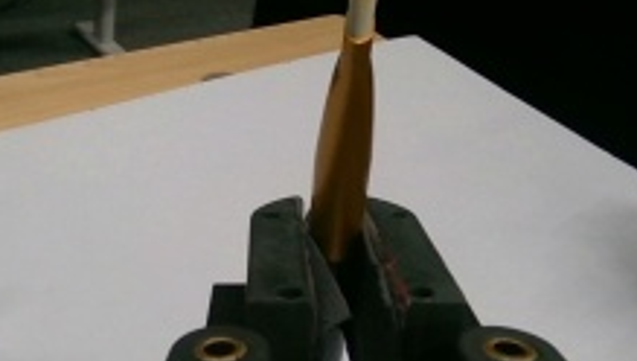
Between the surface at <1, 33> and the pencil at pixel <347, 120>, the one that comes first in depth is the pencil at pixel <347, 120>.
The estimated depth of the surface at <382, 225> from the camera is 10cm.
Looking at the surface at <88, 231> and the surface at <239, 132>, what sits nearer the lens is the surface at <88, 231>.
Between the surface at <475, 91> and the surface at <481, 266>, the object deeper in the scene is the surface at <475, 91>.
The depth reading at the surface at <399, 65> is 65cm.
